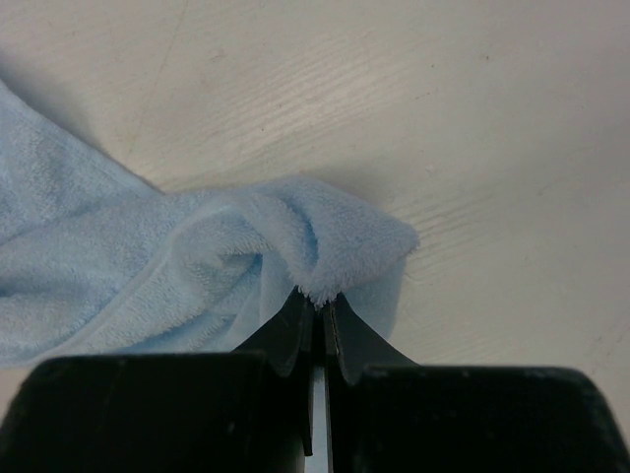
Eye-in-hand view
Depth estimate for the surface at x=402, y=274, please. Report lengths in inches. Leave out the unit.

7.9

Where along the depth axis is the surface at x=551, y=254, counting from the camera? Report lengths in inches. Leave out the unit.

7.9

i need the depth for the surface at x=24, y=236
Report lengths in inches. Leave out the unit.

7.2

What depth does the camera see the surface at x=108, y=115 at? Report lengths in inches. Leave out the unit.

7.2

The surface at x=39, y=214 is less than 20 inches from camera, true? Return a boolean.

True

